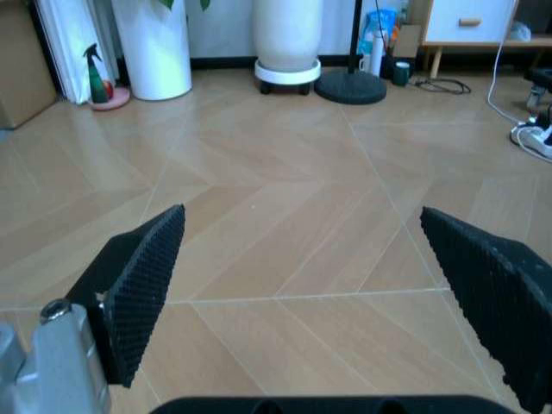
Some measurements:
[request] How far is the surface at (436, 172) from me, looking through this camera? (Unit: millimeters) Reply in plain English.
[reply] About 1054 mm from the camera.
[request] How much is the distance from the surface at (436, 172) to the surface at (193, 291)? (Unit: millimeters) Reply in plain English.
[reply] 928 mm or so.
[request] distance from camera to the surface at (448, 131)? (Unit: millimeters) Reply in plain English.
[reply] Depth: 1298 mm.
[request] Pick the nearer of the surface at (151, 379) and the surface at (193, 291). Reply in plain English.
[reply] Closer: the surface at (151, 379)
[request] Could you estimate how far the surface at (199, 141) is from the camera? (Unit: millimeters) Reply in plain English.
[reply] Roughly 1243 mm from the viewpoint.
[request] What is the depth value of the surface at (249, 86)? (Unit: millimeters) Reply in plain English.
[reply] Its depth is about 1765 mm.
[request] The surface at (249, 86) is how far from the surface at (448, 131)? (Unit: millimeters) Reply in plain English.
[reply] Roughly 1114 mm.
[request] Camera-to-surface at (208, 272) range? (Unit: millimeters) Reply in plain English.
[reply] The camera is 729 mm from the surface at (208, 272).
